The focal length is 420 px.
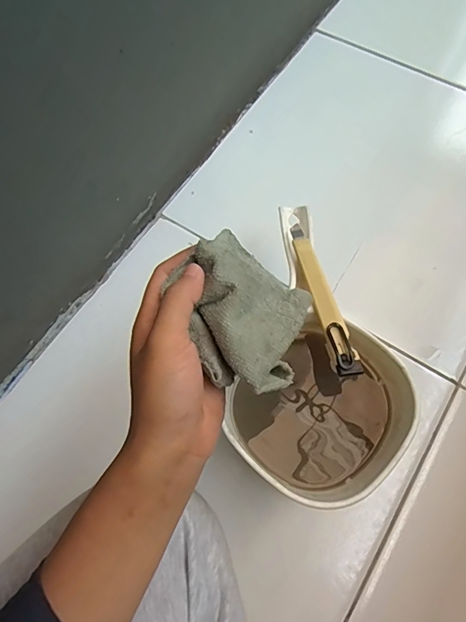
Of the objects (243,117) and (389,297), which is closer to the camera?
(389,297)

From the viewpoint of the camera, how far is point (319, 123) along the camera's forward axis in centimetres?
59.3

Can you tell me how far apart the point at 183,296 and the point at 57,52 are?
218mm

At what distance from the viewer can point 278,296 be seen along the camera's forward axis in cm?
26.2

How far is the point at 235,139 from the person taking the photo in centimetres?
58.8

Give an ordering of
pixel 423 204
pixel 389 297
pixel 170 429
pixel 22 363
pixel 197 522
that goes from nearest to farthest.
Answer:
pixel 170 429, pixel 197 522, pixel 22 363, pixel 389 297, pixel 423 204

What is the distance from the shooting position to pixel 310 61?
0.61 metres

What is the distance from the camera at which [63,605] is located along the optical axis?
22.5 centimetres

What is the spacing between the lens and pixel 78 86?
1.150 ft

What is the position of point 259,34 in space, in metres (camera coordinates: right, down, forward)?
(0.035, -0.363, 0.559)

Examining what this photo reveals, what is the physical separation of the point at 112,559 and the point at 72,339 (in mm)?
311

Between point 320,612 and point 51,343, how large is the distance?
38.3 centimetres

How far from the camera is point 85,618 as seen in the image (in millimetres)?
224

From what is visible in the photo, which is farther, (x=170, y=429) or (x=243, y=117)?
(x=243, y=117)

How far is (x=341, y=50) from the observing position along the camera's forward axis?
1.944ft

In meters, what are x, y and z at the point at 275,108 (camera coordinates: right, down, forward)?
(0.060, -0.286, 0.601)

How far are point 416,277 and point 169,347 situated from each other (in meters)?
0.43

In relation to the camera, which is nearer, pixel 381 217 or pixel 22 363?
pixel 22 363

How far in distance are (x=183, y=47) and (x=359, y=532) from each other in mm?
520

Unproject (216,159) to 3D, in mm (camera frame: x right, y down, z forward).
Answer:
(-23, -206, 581)

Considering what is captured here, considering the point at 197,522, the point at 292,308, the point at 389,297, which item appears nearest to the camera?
the point at 292,308

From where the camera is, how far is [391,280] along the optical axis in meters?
0.53

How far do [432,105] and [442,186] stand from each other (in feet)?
0.37
